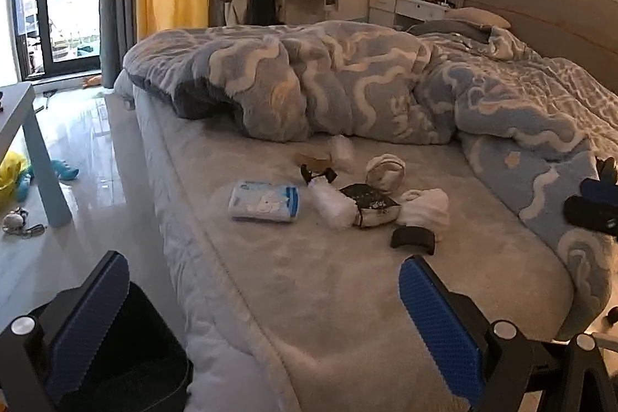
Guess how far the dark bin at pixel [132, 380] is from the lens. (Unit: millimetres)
Depth: 542 mm.
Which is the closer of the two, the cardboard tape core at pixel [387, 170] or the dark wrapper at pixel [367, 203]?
The dark wrapper is closer to the camera.
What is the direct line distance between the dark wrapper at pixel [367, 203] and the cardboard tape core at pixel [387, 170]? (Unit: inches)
Looks like 3 in.
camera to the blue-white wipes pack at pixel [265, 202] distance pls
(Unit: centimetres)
About 37 cm from the camera.
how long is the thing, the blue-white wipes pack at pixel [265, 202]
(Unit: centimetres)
8 cm or so.
